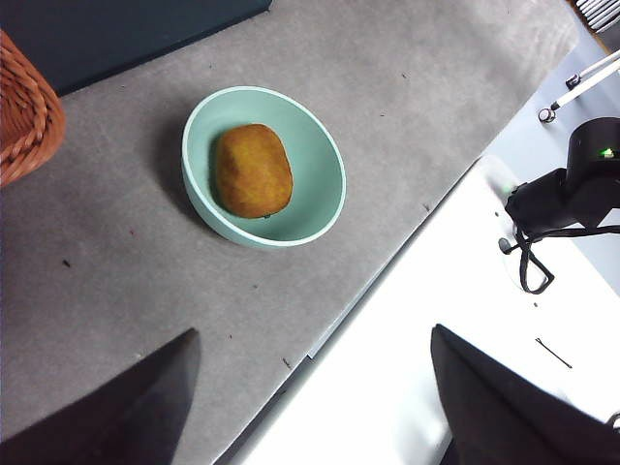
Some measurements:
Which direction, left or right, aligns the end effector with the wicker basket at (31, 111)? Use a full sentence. The side of the gripper that the wicker basket at (31, 111) is on is the left.
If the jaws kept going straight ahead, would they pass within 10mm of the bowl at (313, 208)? nope
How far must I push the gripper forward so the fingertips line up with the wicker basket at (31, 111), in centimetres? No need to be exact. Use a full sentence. The wicker basket at (31, 111) lies ahead of the gripper tips, along the gripper axis, by 13cm.
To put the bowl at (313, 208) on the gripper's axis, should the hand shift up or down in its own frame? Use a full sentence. To aim directly at the bowl at (313, 208), the end effector must shift, in its own frame, down.
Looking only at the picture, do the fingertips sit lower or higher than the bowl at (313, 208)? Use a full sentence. The fingertips are lower in the picture.
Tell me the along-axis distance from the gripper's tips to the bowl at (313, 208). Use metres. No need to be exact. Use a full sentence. The forward offset of the bowl at (313, 208) from the gripper's fingertips along the tool axis is 0.22m.
